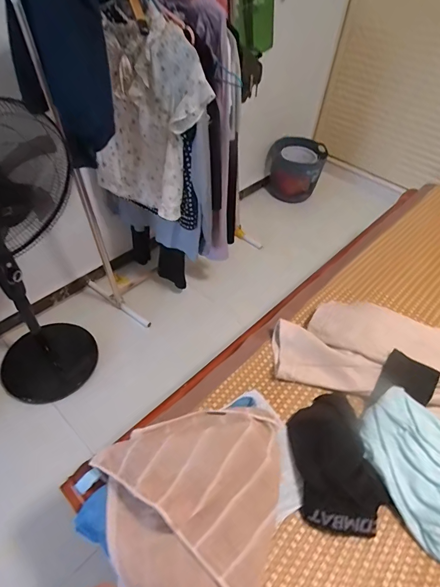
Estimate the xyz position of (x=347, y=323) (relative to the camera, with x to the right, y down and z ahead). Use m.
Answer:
(0.336, 0.080, 0.944)

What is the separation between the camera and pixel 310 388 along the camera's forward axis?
84.3 cm

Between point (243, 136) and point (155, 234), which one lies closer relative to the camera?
point (155, 234)

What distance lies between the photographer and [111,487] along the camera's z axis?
0.696 metres

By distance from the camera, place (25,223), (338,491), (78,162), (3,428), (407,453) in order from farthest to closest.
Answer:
(3,428)
(78,162)
(25,223)
(407,453)
(338,491)

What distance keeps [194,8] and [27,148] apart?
2.079 feet

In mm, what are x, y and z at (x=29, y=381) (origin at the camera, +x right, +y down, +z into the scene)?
(-908, 418, 1706)

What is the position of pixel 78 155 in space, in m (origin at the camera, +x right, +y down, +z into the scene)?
(-0.437, -0.425, 1.100)

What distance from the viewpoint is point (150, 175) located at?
138.1 centimetres

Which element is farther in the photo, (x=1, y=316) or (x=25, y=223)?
(x=1, y=316)

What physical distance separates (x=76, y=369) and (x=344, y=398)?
4.534 ft

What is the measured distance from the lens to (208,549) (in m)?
0.600

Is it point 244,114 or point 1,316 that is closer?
point 1,316

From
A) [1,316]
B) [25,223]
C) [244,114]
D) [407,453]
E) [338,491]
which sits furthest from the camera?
[244,114]

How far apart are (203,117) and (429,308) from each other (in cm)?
89.2

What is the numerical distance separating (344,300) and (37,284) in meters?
1.402

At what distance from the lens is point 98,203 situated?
180.6 centimetres

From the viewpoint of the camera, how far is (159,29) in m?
0.969

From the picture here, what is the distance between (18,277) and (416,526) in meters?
1.226

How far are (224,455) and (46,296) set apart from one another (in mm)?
1501

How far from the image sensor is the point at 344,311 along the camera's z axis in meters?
0.987

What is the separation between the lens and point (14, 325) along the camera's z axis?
68.72 inches

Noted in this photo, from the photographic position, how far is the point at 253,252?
2.004 m
